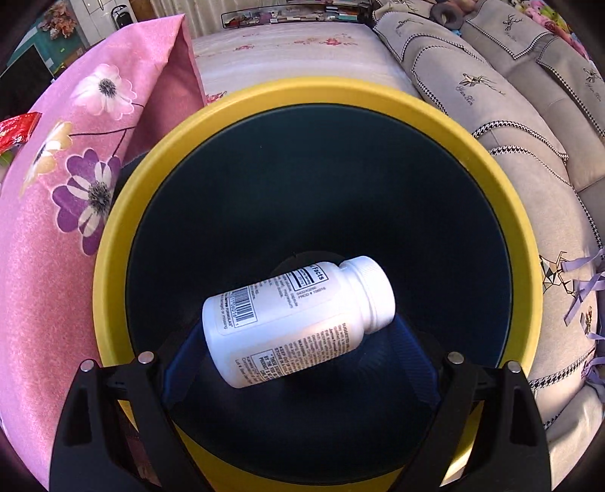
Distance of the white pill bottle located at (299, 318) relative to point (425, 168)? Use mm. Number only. 124
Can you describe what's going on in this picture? A white bottle with a printed label is held between the jaws of a gripper, above a dark round surface with a yellow rim. To the left is pink fabric with a flower pattern, and to the right is a beige padded sofa or cushion with embroidered designs and lilac ribbons. Farther back there is a pale surface with a floral print and some clutter.
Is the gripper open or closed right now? It is partly open, with its jaws spread on either side of the white bottle.
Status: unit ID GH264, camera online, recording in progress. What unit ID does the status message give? The unit ID is GH264.
